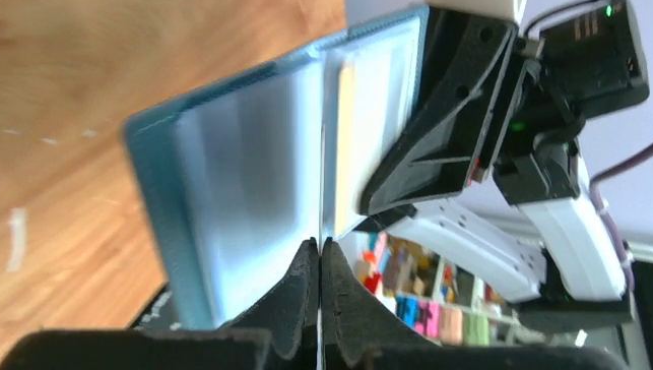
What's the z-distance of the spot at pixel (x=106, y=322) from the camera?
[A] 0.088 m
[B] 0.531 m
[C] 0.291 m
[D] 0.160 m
[C] 0.291 m
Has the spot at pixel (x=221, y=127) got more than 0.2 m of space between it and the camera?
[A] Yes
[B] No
[B] No
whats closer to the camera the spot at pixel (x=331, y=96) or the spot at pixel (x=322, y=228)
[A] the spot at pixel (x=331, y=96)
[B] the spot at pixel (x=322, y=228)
[A] the spot at pixel (x=331, y=96)
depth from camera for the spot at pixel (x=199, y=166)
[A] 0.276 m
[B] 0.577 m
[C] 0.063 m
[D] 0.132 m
[D] 0.132 m
